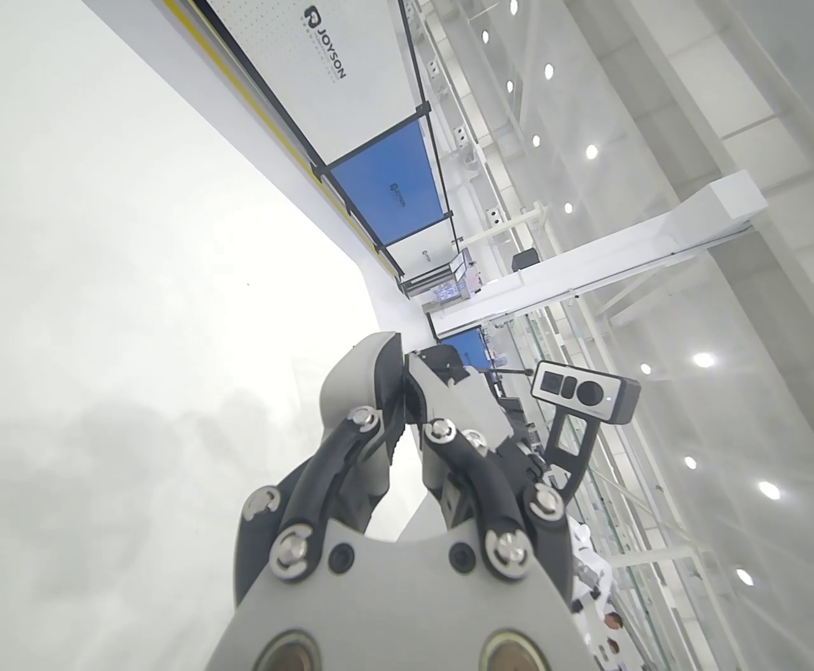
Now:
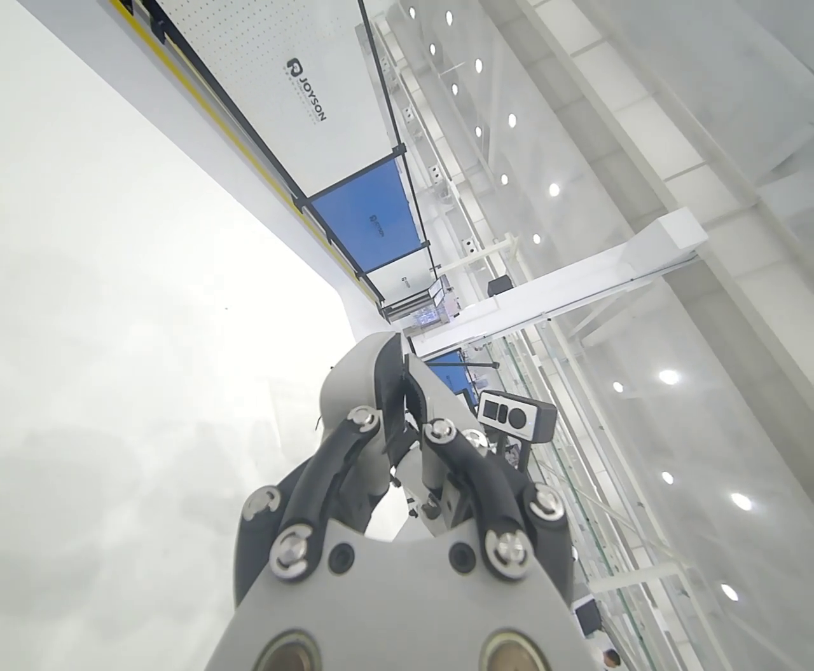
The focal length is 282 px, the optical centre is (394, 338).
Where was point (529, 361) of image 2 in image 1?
[552, 339]
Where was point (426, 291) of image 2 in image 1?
[447, 265]
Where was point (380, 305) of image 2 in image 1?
[400, 280]
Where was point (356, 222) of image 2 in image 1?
[375, 192]
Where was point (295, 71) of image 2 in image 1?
[313, 21]
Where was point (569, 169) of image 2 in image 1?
[610, 127]
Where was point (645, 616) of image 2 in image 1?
[653, 592]
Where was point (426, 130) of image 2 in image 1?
[452, 86]
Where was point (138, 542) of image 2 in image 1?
[170, 518]
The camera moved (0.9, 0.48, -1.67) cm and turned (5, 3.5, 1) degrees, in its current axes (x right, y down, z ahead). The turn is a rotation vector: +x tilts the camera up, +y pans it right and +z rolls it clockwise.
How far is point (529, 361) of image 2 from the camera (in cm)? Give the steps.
Match in image 1: (552, 339)
Lens distortion: small
Corrected for the turn = (552, 339) rotated by (-5, -3.5, -1) degrees = (531, 361)
Shift in x = 531 − 529 = 2 px, too small to triangulate
Depth by eye ≈ 465.5 cm
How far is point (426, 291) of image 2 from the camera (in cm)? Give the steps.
Match in image 1: (447, 265)
Lens distortion: small
Corrected for the turn = (447, 265) rotated by (-5, -3.5, -1) degrees = (427, 291)
Shift in x = 427 − 426 = 1 px, too small to triangulate
Depth by eye ≈ 355.2 cm
